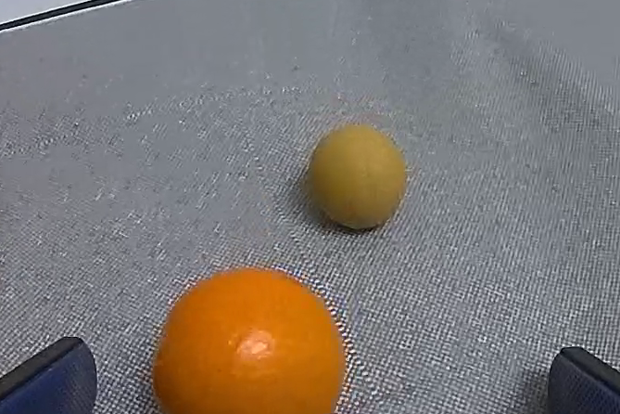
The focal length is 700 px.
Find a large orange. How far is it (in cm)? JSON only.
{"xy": [250, 362], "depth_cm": 11.8}
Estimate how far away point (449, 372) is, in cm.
14.5
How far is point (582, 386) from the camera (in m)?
0.113
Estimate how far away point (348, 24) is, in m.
0.256
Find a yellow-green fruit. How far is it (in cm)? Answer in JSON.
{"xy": [358, 175], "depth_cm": 17.5}
